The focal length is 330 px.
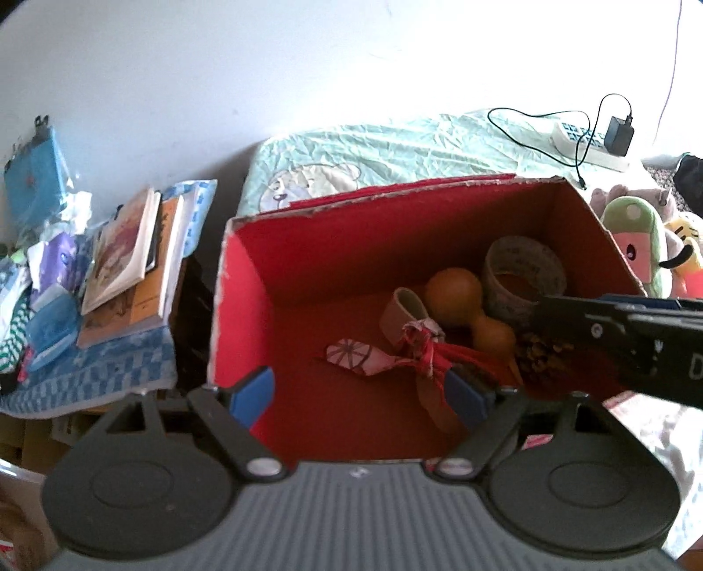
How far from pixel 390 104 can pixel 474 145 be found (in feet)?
0.579

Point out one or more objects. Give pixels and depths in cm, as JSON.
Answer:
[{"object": "tape roll", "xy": [522, 281], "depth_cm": 32.4}, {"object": "pale green sheet", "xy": [395, 149], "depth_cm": 49.2}, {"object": "red cardboard box", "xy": [351, 245], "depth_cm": 27.4}, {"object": "red-and-white patterned ribbon", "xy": [377, 358], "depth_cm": 28.2}, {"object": "pine cone", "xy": [540, 356], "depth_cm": 24.4}, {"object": "tan gourd", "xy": [452, 291], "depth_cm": 27.0}]

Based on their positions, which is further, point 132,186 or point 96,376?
point 132,186

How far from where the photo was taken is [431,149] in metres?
0.483

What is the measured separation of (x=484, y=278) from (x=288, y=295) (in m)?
0.188

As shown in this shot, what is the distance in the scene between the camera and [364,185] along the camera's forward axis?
0.446 m

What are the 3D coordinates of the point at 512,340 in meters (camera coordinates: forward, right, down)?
(0.256, 0.128, 0.041)

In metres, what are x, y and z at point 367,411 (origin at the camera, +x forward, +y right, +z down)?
(0.268, 0.005, 0.103)

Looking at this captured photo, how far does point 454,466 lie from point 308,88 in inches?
23.45

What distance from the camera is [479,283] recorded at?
27.7cm

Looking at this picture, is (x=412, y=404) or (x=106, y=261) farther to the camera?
(x=106, y=261)

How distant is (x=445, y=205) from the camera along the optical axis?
0.823 ft

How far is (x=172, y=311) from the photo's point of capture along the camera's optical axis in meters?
0.375

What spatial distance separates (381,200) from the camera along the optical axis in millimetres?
237

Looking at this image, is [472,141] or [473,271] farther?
[472,141]

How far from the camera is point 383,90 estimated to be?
51.1 cm

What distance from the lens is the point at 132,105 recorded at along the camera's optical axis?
0.423 metres

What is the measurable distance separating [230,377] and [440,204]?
0.200m
